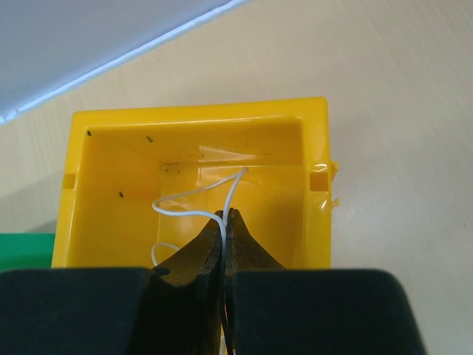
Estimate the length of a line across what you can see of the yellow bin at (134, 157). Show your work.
Physical span ≈ 11.3 cm
Edges: (62, 181), (330, 183)
Span in the image = √((330 − 62)² + (183 − 181)²) = 268 px
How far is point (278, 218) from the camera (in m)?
0.18
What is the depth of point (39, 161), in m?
0.23
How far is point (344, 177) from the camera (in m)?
0.18
